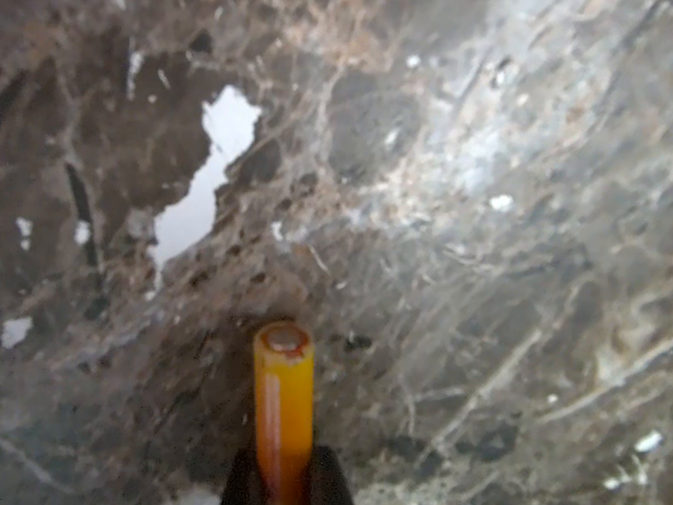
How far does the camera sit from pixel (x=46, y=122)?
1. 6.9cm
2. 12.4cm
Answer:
1. 6.9cm
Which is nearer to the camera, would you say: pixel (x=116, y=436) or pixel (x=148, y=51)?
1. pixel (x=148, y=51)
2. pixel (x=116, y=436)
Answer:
1. pixel (x=148, y=51)
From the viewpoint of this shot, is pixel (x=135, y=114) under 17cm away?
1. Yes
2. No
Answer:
1. Yes
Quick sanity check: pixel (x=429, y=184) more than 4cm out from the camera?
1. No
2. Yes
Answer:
2. Yes
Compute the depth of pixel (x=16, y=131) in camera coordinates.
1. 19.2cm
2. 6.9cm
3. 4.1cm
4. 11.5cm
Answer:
2. 6.9cm
